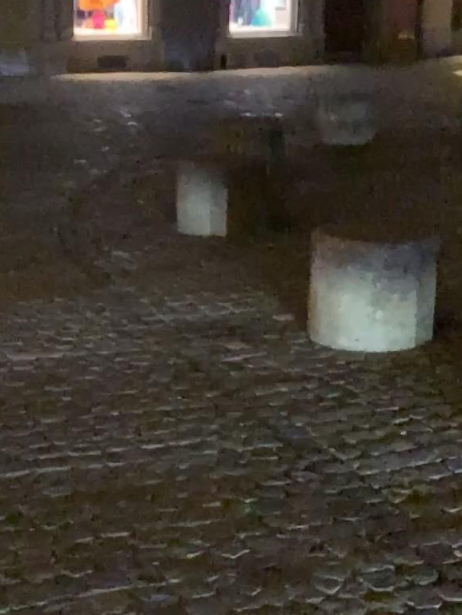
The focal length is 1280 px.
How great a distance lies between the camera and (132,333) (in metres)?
4.98

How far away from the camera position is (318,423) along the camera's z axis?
407 cm

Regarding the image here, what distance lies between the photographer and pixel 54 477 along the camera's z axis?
11.6 feet

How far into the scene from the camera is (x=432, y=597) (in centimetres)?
296

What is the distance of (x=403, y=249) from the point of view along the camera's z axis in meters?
5.03
